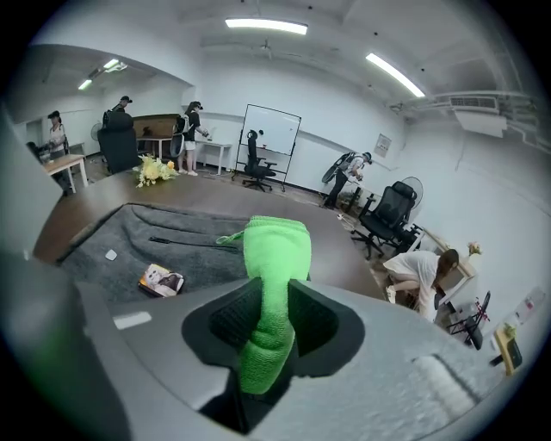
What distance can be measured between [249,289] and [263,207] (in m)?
0.42

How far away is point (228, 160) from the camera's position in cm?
321.4

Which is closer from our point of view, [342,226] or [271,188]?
[342,226]

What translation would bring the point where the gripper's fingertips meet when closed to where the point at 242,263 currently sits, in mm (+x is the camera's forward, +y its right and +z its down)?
(76, -42, 20)

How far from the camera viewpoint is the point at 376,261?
1573mm

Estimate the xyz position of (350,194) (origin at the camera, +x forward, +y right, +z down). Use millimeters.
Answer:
(3038, 1929, -525)

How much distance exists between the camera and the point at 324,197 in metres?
3.34

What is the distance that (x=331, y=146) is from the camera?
2.83m

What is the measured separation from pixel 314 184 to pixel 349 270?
3.30 meters

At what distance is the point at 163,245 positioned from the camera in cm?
17.8

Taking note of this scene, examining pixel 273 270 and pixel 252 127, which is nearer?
pixel 273 270

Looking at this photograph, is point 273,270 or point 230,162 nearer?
point 273,270

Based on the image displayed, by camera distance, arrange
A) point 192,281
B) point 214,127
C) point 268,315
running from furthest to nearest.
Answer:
1. point 214,127
2. point 192,281
3. point 268,315

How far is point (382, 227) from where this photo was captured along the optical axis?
1.57m

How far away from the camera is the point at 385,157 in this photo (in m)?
2.70

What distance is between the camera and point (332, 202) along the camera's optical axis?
2.81 m

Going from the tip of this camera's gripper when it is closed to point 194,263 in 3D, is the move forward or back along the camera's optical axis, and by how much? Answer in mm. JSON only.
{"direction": "forward", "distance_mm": 64}

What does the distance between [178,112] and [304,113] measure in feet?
10.64

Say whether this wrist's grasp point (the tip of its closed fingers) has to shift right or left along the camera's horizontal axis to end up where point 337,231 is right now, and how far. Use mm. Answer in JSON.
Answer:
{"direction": "right", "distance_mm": 251}

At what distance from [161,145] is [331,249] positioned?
164.46 inches

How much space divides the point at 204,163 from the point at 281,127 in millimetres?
2307

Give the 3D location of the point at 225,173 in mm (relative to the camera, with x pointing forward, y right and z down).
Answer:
(3118, -1259, -1051)

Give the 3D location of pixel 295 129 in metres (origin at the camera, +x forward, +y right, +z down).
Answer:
(2.498, 0.438, -1.836)

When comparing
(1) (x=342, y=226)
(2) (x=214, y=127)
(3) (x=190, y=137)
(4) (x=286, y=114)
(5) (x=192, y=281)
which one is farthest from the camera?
(2) (x=214, y=127)

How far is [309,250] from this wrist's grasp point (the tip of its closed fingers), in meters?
0.05

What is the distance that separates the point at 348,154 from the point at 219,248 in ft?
9.89

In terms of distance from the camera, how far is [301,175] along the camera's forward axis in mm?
3260
